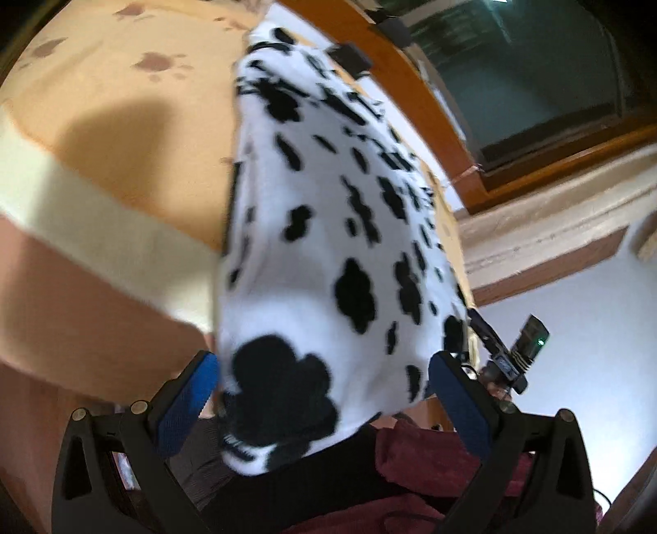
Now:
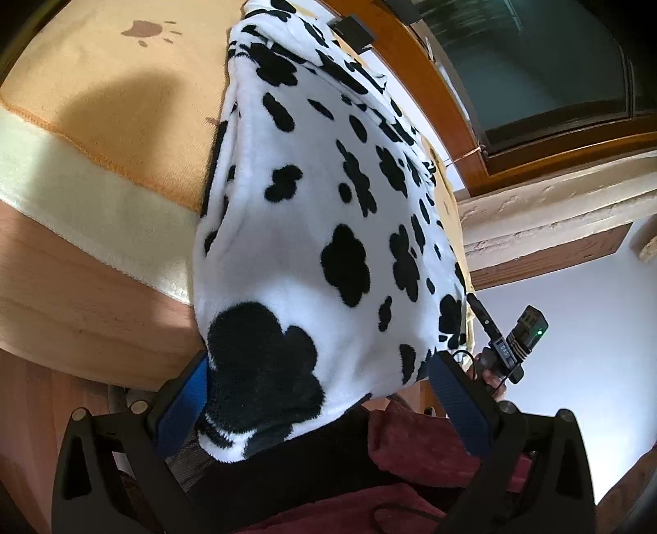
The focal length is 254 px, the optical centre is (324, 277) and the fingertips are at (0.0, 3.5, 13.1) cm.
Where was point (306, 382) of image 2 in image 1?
[321, 403]
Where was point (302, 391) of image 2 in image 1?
[317, 411]
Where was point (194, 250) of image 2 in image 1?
[217, 286]
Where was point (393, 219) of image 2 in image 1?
[395, 247]
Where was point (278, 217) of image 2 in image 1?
[295, 255]
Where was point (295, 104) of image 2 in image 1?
[302, 140]
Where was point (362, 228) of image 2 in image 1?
[368, 259]
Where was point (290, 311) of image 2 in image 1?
[306, 341]
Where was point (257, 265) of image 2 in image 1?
[277, 300]
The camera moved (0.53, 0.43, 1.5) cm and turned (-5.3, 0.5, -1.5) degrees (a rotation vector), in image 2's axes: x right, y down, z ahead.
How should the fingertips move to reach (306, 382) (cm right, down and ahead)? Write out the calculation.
Match in image 1: (321, 403)
Lens distortion: too large to triangulate
Depth ≈ 11.7 cm
Right of the camera ≈ -0.9 cm
Down from the camera ≈ 5.1 cm
Offset = (right, down, depth) − fingertips = (-0.9, 5.1, 11.7) − (0.0, 3.5, 13.1) = (-0.9, 1.6, -1.4) cm
Between the fingers? maybe
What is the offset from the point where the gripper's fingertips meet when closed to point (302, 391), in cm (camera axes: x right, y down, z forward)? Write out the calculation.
Match in image 1: (317, 411)
Lens distortion: too large to triangulate
Depth ≈ 11.4 cm
Right of the camera ≈ -1.1 cm
Down from the camera ≈ 5.5 cm
Offset = (right, down, depth) − fingertips = (-1.1, 5.5, 11.4) − (0.0, 3.5, 13.1) = (-1.1, 2.0, -1.7) cm
Between the fingers? maybe
